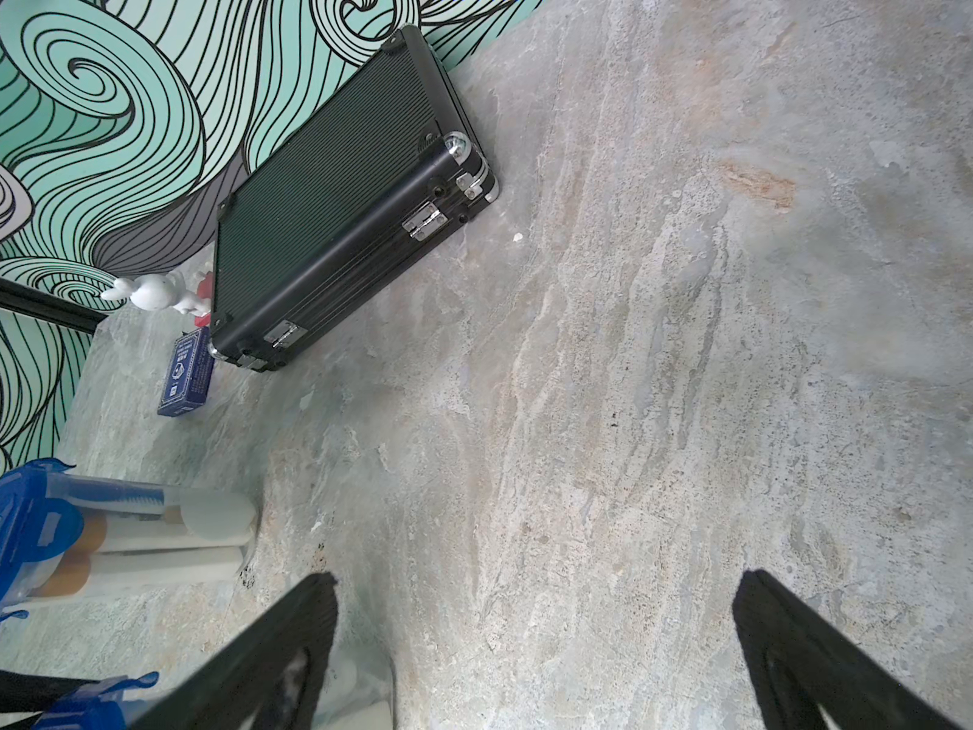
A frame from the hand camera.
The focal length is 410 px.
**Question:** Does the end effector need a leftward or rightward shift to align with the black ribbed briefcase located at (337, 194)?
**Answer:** Left

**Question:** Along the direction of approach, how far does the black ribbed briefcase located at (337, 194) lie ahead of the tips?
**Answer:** Roughly 318 mm

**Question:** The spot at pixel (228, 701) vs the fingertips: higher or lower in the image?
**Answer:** Lower

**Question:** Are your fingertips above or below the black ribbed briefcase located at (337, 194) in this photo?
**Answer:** Below

